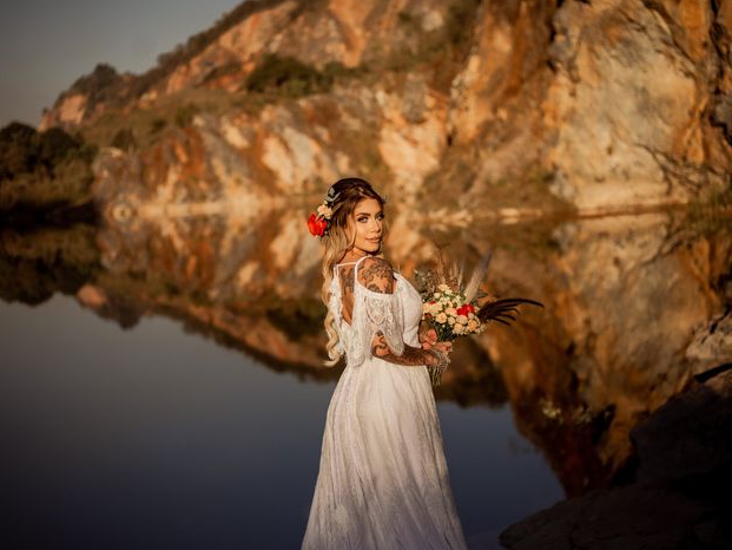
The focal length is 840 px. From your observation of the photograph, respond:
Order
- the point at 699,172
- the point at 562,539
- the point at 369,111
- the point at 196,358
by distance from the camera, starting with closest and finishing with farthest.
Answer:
1. the point at 562,539
2. the point at 196,358
3. the point at 699,172
4. the point at 369,111

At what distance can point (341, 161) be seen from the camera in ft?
211

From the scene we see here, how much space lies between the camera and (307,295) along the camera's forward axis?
1997 centimetres

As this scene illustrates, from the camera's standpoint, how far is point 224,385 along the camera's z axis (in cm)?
1269

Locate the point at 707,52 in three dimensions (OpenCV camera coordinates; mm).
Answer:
(13337, -8669, 32703)

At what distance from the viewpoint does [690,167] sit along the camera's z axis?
3362cm

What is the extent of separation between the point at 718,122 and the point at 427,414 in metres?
31.1

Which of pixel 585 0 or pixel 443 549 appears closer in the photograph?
pixel 443 549

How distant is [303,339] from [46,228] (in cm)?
4626

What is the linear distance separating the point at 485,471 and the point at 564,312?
7117mm

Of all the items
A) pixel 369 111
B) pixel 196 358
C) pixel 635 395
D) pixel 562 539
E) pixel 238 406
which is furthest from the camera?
pixel 369 111

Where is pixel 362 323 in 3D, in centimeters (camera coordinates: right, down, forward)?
(-2, 26, 441)

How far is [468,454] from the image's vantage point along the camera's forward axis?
8.49 meters

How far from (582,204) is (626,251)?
17578mm

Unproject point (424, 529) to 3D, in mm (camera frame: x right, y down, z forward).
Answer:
(320, 1380, 4541)

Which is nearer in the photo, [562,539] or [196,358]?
[562,539]

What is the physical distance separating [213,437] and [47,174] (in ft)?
242

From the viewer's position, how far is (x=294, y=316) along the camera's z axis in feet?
56.6

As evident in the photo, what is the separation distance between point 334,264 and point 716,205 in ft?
94.5

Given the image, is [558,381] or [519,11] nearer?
[558,381]

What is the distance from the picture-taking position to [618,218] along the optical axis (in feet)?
102

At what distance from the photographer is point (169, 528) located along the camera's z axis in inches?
279

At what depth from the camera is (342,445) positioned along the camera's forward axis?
4.66m
